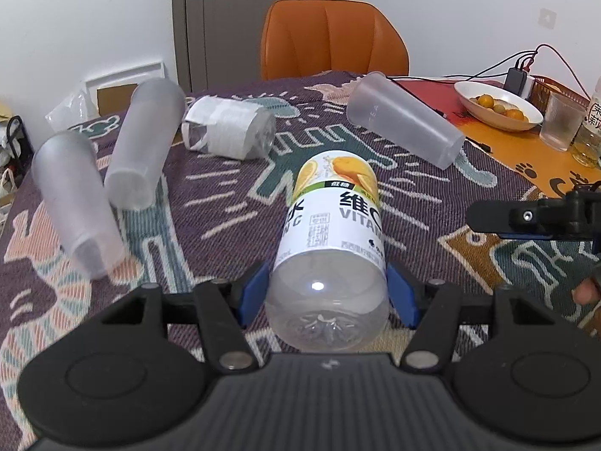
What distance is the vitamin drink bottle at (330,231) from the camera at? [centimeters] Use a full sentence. The vitamin drink bottle at (330,231) sits 14.6 cm from the camera.
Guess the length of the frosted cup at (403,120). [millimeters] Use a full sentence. Physically, the frosted cup at (403,120) is about 163 mm in length.
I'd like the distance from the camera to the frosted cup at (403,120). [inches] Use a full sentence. The distance between the lens and the frosted cup at (403,120) is 15.5 in.
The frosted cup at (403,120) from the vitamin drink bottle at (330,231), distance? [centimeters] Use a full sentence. The distance of the frosted cup at (403,120) from the vitamin drink bottle at (330,231) is about 28.6 cm.
